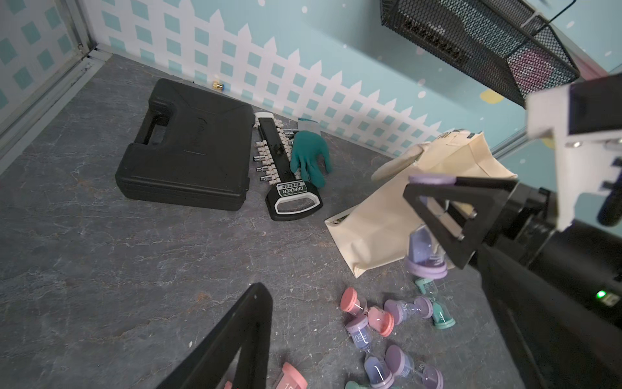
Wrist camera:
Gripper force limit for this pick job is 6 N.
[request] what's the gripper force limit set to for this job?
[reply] The gripper force limit is 6 N.
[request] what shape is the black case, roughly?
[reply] It's roughly rectangular with rounded corners.
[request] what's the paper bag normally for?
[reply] carrying or holding items
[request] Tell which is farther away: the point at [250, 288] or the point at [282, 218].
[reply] Probably the point at [282, 218].
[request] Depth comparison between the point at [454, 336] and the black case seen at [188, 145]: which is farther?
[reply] The point at [454, 336], I'd say.
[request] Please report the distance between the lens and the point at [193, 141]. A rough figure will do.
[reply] 15 inches.
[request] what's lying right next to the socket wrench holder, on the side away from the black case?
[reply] A teal glove is lying next to it.
